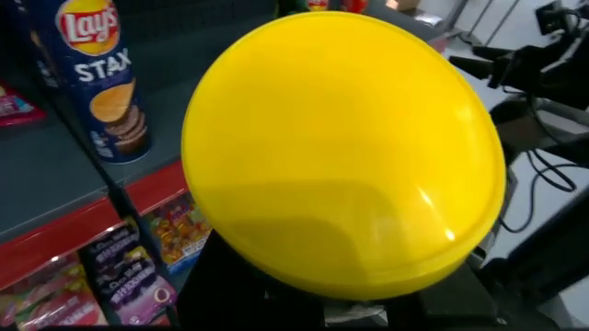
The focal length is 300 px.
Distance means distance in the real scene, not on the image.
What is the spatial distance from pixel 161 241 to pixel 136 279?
0.294ft

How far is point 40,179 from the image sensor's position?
0.313m

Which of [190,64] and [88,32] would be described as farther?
[190,64]

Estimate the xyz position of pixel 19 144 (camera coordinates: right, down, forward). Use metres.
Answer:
(-0.317, -0.029, 0.346)

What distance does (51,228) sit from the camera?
284 millimetres

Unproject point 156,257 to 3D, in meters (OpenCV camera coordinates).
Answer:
(-0.312, 0.200, 0.680)

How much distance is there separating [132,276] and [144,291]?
0.150 feet

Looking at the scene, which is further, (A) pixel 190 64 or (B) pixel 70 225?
(A) pixel 190 64

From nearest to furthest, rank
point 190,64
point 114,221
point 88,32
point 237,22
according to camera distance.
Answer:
1. point 88,32
2. point 114,221
3. point 190,64
4. point 237,22

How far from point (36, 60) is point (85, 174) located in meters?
0.184

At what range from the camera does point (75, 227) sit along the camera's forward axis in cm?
29.8

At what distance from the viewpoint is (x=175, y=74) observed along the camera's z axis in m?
0.481

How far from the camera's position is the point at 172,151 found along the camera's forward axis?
1.180ft

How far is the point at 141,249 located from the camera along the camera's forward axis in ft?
2.229

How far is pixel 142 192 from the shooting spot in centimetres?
33.5

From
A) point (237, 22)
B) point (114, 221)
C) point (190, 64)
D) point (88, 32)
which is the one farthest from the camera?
point (237, 22)

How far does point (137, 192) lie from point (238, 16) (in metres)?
0.494

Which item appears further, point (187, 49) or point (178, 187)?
point (187, 49)

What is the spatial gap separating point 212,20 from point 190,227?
18.21 inches

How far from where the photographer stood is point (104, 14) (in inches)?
9.60

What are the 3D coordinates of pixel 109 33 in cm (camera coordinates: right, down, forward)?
(-16.2, -11.8, 26.1)

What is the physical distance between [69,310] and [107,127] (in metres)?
0.461

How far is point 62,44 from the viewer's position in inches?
9.72
